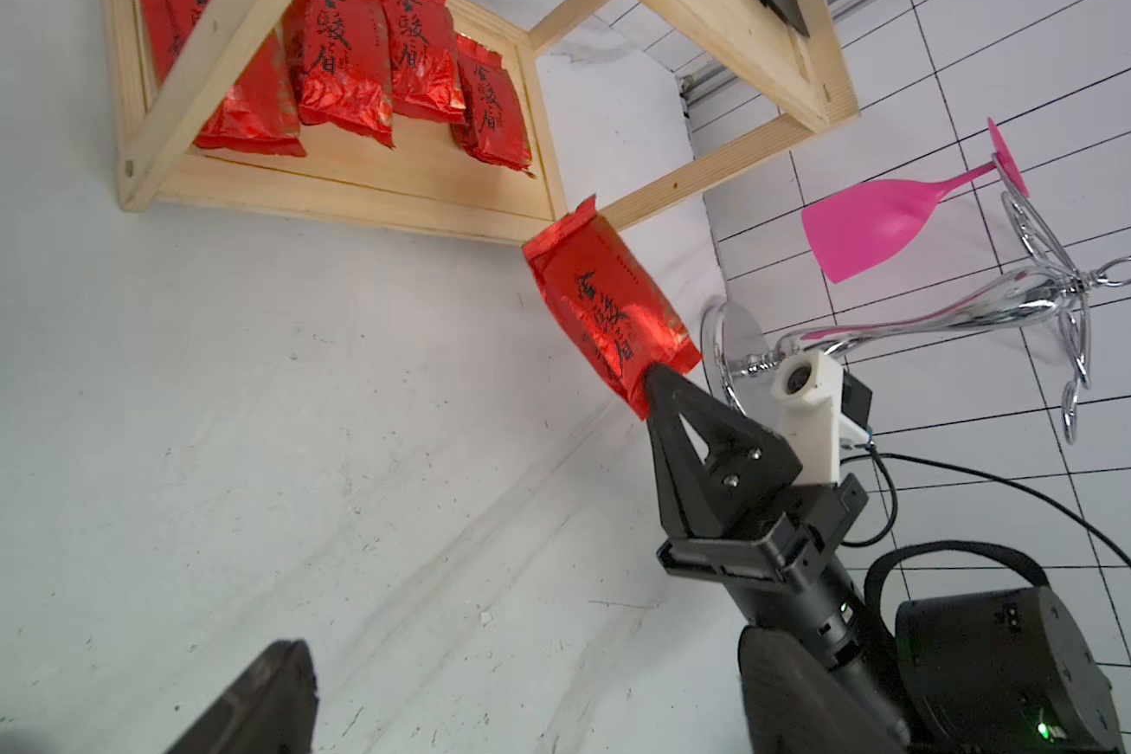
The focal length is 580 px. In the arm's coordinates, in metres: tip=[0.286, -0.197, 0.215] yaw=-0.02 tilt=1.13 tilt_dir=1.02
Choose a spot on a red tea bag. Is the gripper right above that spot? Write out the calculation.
Red tea bag: pixel (418, 15)
Going straight down, the gripper lands at: (127, 631)
Error right in the picture ~ 0.066 m
Error up in the picture ~ 0.317 m
Picture right, in the arm's axes = (cos(yaw), sin(yaw)) = (cos(-0.02), sin(-0.02)) = (1.000, -0.020)
Picture up, in the arm's axes = (-sin(yaw), cos(yaw)) = (0.020, 1.000)
Move = error right * picture right + error up * picture up = 0.066 * (1.000, -0.020) + 0.317 * (0.020, 1.000) = (0.072, 0.316) m
Goal = tip + move = (0.286, -0.197) + (0.072, 0.316) = (0.358, 0.119) m
Distance to move = sqrt(0.072**2 + 0.316**2) = 0.324 m
Lined up (within 0.02 m)? 0.324 >= 0.02, so no
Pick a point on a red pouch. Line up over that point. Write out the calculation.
Red pouch: pixel (614, 314)
Going straight down, the gripper lands at: (127, 631)
Error right in the picture ~ 0.146 m
Error up in the picture ~ 0.131 m
Picture right, in the arm's axes = (cos(yaw), sin(yaw)) = (cos(-0.02), sin(-0.02)) = (1.000, -0.020)
Picture up, in the arm's axes = (-sin(yaw), cos(yaw)) = (0.020, 1.000)
Move = error right * picture right + error up * picture up = 0.146 * (1.000, -0.020) + 0.131 * (0.020, 1.000) = (0.149, 0.128) m
Goal = tip + move = (0.286, -0.197) + (0.149, 0.128) = (0.435, -0.069) m
Distance to move = sqrt(0.149**2 + 0.128**2) = 0.196 m
Lined up to begin with (within 0.02 m)? 0.196 >= 0.02, so no
